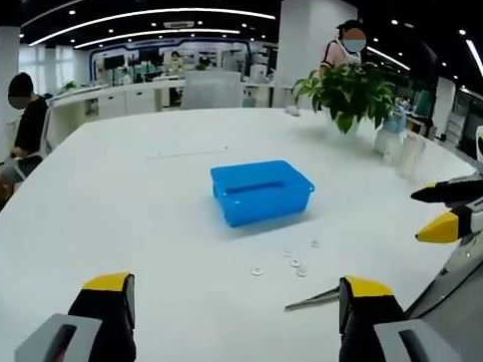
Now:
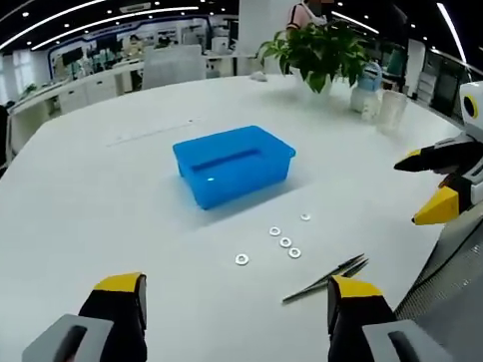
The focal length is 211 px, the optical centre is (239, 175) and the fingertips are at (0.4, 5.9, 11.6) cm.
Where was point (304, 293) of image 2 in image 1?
[304, 304]
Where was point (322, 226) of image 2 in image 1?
[330, 253]
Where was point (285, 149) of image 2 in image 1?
[306, 184]
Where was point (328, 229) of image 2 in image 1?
[334, 256]
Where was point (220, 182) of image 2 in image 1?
[247, 206]
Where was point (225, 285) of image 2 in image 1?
[239, 290]
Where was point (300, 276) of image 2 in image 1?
[304, 291]
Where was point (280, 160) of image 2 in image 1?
[301, 193]
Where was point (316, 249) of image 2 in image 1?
[321, 271]
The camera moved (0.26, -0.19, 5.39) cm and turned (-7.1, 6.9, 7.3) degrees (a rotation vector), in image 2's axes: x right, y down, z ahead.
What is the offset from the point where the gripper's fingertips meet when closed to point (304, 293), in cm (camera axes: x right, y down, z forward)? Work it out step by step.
Same point in image 1: (304, 304)
Lens distortion: too large to triangulate
Depth: about 19.6 cm
Right of the camera: about 7.2 cm
Down from the camera: about 12.9 cm
Offset = (right, down, depth) - fingertips = (7.2, 12.9, 19.6) - (0.4, 5.9, 11.6) = (6.8, 7.0, 8.0) cm
Would closing now pinch that exact spot? no
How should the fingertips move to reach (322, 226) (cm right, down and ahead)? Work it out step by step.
Same point in image 1: (330, 253)
Lens distortion: too large to triangulate
Depth: about 27.2 cm
Right of the camera: about 11.7 cm
Down from the camera: about 7.2 cm
Offset = (right, down, depth) - fingertips = (11.7, 7.2, 27.2) - (0.4, 5.9, 11.6) = (11.3, 1.3, 15.6) cm
Would closing now pinch that exact spot? no
